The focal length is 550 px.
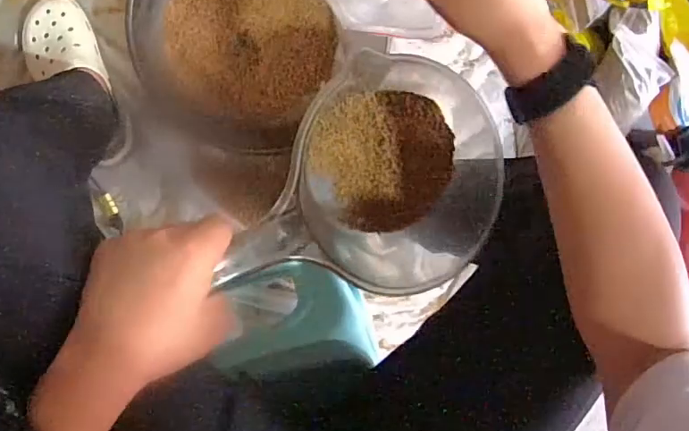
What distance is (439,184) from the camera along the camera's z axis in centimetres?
46.2

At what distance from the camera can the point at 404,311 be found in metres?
0.908

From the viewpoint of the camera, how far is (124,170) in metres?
0.740

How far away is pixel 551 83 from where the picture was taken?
1.016 ft

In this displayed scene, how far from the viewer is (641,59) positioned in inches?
31.52

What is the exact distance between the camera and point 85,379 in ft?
0.920

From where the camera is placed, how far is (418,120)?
1.446 feet

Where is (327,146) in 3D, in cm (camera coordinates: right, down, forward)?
(-1.3, -5.6, 44.8)

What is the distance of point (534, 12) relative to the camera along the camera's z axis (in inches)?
11.60

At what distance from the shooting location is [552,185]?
0.336 metres
